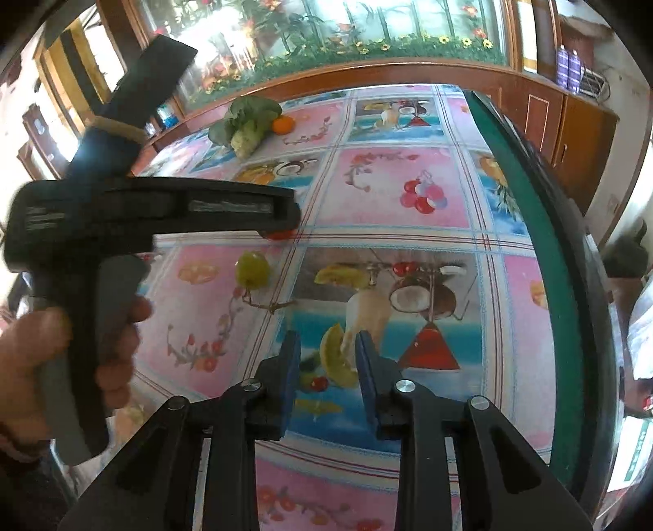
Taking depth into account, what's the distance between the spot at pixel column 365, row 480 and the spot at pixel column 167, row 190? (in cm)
15.0cm
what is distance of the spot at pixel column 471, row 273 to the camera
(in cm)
13.9cm
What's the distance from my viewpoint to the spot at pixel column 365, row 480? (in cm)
9.0cm
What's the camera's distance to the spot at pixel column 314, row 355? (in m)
0.137m
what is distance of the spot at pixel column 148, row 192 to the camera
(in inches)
2.6in
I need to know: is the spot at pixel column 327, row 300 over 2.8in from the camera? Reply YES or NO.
YES
